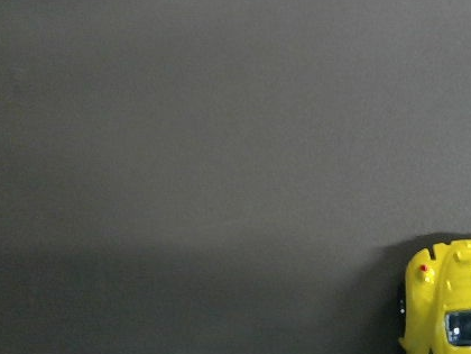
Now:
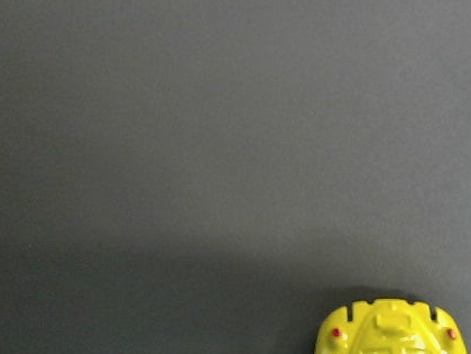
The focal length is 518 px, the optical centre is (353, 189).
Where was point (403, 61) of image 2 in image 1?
[459, 31]
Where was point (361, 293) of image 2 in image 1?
[436, 239]
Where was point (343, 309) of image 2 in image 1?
[425, 250]
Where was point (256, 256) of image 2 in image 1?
[340, 214]
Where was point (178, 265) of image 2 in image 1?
[274, 227]
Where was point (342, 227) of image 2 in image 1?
[414, 183]
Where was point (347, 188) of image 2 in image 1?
[416, 147]
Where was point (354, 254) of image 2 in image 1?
[426, 206]
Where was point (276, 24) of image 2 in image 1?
[348, 6]
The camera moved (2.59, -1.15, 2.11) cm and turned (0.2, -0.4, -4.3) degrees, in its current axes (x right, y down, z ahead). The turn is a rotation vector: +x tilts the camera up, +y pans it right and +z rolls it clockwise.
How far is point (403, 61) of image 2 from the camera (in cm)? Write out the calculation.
Same point in image 1: (459, 31)
Lens distortion: small
Without the rotation = (459, 31) rotated by (-0.2, 0.4, 4.3) degrees = (474, 41)
Shift in x = 474 - 403 = 71 px
Pixels from centre = 474 - 353 = 121 px
Depth = (focal length · move right - pixels from centre · move ahead) / shift = (518 · 2.59 - 121 · 2.11) / 71 = (1341.62 - 255.31) / 71 = 1086.31 / 71 = 15.3 cm
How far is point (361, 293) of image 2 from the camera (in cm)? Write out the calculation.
Same point in image 1: (436, 239)
Lens distortion: small
Without the rotation = (436, 239) rotated by (-0.2, 0.4, 4.3) degrees = (436, 247)
Shift in x = 436 - 361 = 75 px
Pixels from centre = 436 - 353 = 83 px
Depth = (focal length · move right - pixels from centre · move ahead) / shift = (518 · 2.59 - 83 · 2.11) / 75 = (1341.62 - 175.13) / 75 = 1166.49 / 75 = 15.6 cm
